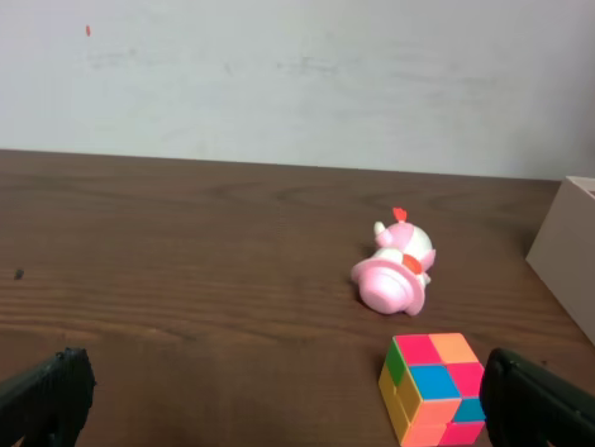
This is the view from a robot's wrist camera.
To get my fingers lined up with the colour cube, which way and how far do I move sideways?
right by 0.091 metres
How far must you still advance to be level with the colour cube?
0.109 metres
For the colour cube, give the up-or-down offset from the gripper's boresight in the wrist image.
down by 0.117 metres
